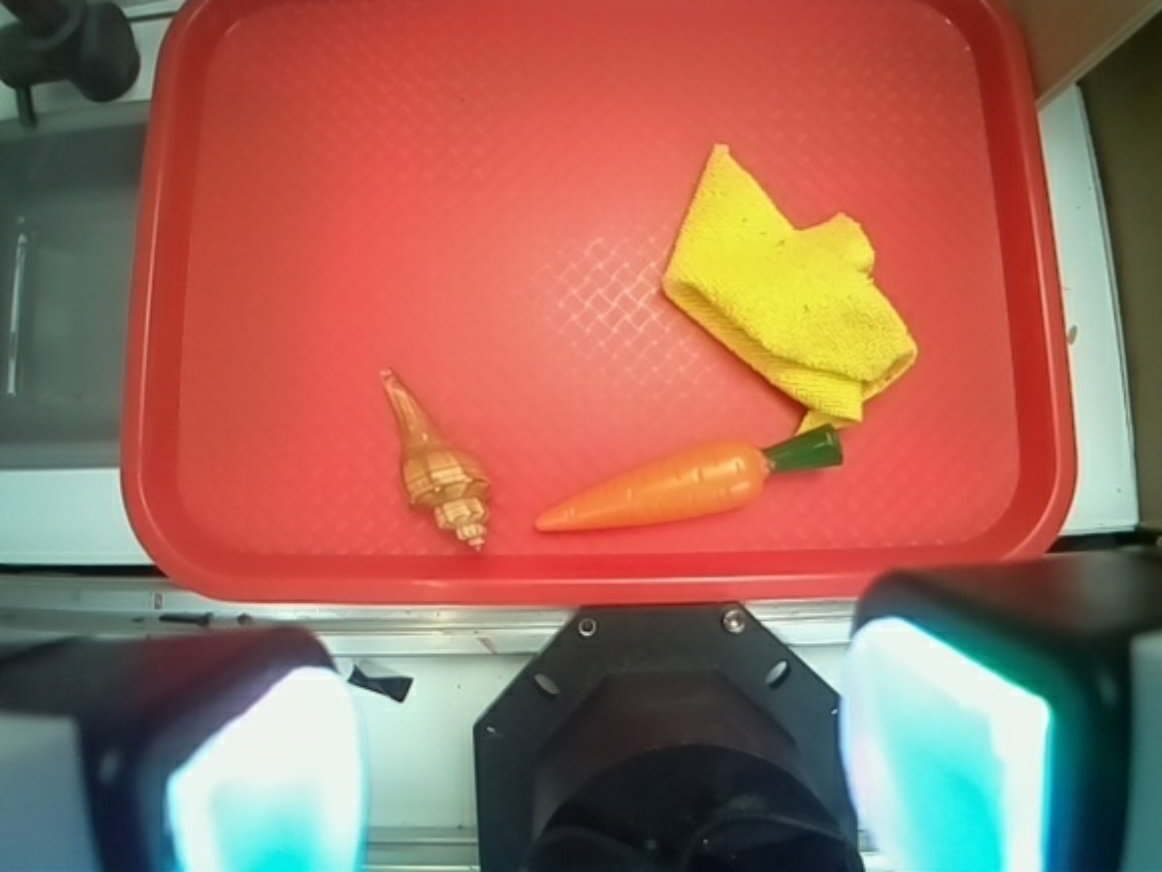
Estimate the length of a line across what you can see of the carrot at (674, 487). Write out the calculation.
Physical size ≈ 12.7 cm
Edge pixels: (541, 514), (841, 454)
Size in the image = √((841 − 541)² + (514 − 454)²) = 306 px
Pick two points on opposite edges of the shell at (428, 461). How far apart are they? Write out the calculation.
Physical size ≈ 2.5 cm
Edge pixels: (403, 486), (450, 442)
Size in the image = √((450 − 403)² + (486 − 442)²) = 64 px
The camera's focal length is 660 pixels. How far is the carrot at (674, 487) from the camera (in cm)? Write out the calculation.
Depth = focal length × physical size ÷ size in the image = 660 × 12.7 ÷ 306 = 27.4 cm
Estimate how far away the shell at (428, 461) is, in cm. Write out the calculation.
Depth = focal length × physical size ÷ size in the image = 660 × 2.5 ÷ 64 = 25.8 cm
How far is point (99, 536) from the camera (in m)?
0.29
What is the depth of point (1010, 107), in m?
0.30
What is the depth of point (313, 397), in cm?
28.8
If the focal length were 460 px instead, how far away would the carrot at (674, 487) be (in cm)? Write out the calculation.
Depth = focal length × physical size ÷ size in the image = 460 × 12.7 ÷ 306 = 19.1 cm
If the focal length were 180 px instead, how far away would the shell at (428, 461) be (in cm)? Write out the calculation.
Depth = focal length × physical size ÷ size in the image = 180 × 2.5 ÷ 64 = 7.0 cm
